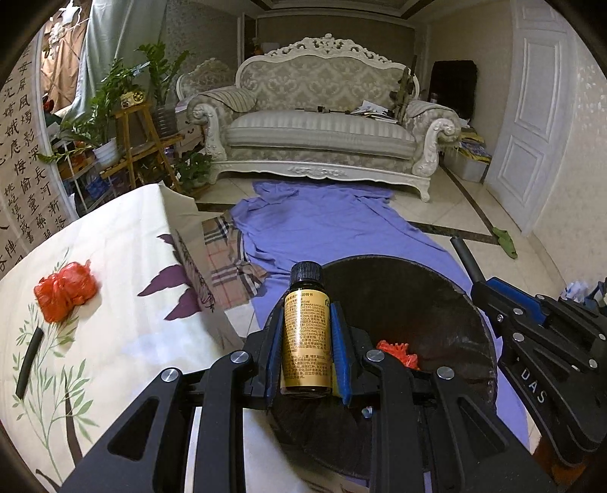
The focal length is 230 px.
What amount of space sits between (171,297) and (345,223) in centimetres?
116.6

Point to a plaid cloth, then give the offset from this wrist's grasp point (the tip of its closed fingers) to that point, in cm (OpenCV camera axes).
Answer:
(227, 261), offset (-37.1, -0.4, 91.7)

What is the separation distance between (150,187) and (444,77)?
13.078 ft

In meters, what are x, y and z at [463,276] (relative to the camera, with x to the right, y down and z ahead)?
(0.807, 0.110, 0.998)

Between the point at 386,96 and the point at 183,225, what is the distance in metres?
1.95

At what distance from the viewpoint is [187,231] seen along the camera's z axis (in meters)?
0.42

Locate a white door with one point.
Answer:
[538,113]

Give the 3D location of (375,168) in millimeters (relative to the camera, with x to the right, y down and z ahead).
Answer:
(458, -576, 1425)

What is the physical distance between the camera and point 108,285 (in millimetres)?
168

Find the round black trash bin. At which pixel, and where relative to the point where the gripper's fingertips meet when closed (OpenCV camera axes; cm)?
(455, 299), offset (19.8, 2.4, 13.0)

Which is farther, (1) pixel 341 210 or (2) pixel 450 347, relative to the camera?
(1) pixel 341 210

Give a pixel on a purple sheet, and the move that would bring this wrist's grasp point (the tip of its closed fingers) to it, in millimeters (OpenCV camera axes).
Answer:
(334,227), offset (148, -183, 1107)

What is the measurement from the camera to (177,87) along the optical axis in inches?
79.58

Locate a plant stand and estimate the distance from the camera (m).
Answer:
[144,144], 0.977 m

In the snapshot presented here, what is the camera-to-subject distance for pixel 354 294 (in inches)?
12.27

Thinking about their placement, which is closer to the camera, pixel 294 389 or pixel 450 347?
pixel 294 389

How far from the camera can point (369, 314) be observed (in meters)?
0.32

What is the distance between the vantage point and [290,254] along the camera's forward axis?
42.59 inches

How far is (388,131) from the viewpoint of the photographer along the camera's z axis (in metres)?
1.25

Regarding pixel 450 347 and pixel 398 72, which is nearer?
pixel 450 347

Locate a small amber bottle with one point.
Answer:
(305,334)

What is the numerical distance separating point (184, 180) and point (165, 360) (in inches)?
56.75

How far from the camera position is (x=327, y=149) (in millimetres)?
1376
